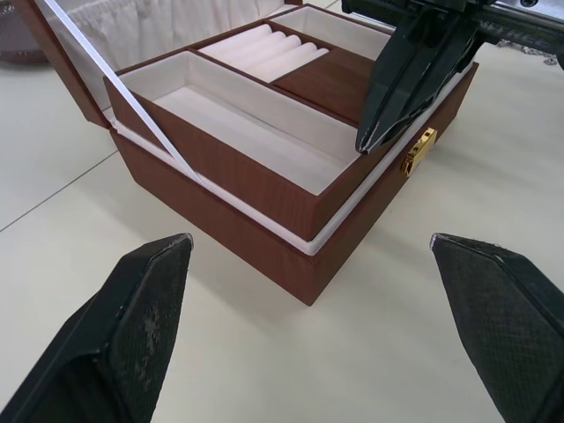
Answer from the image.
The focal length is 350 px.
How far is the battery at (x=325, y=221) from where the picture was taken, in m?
Not in this picture

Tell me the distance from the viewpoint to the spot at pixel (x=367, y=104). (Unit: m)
0.164 m

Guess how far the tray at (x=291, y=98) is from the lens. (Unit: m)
0.222 m

